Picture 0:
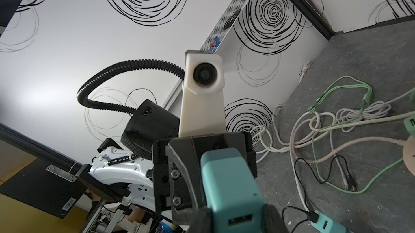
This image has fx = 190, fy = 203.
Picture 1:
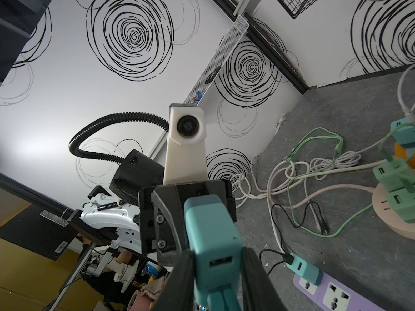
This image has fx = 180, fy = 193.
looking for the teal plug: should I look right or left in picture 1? right
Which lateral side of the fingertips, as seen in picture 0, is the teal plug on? right
